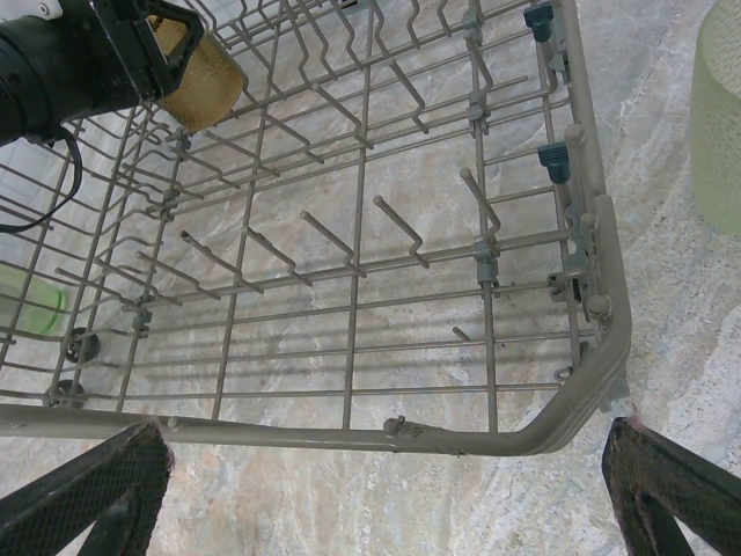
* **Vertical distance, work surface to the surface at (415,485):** 0.0 cm.
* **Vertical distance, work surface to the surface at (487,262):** 2.1 cm.
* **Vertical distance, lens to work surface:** 27.7 cm.
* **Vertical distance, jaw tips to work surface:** 18.6 cm.
